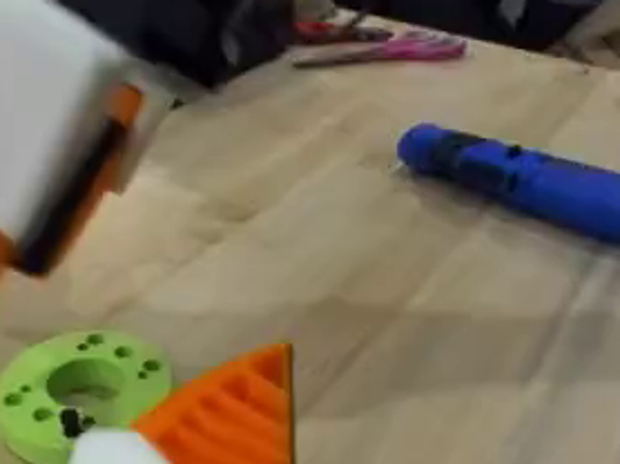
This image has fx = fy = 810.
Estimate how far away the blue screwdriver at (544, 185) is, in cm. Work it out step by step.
Actual size ≈ 4.5 cm
Edge pixels: (535, 215), (554, 156)
Size in the image = √((554 - 535)² + (215 - 156)²) = 62 px
Depth = focal length · actual size / size in the image = 810 · 4.5 / 62 = 58.8 cm
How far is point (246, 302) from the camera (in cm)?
50.2
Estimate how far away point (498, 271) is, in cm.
54.6
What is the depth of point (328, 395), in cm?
43.8
